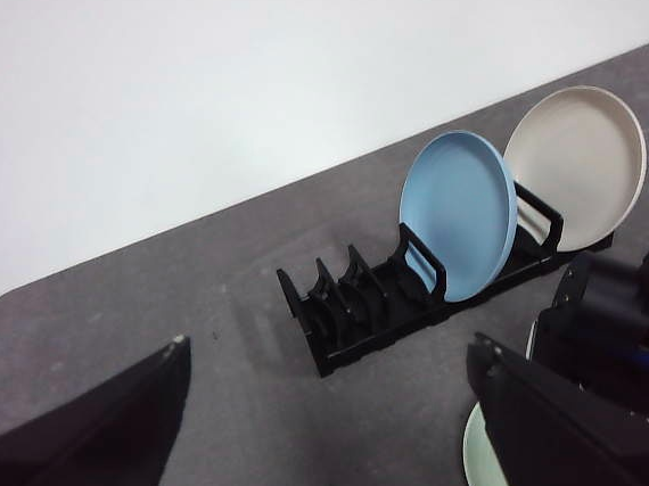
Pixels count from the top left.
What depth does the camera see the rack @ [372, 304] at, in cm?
64.1 cm

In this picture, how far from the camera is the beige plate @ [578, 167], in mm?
634 mm

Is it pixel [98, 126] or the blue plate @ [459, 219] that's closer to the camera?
the blue plate @ [459, 219]

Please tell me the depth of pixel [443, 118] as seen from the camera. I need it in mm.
950 mm

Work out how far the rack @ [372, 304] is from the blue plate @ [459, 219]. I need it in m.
0.148 m

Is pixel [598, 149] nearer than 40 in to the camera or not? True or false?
true

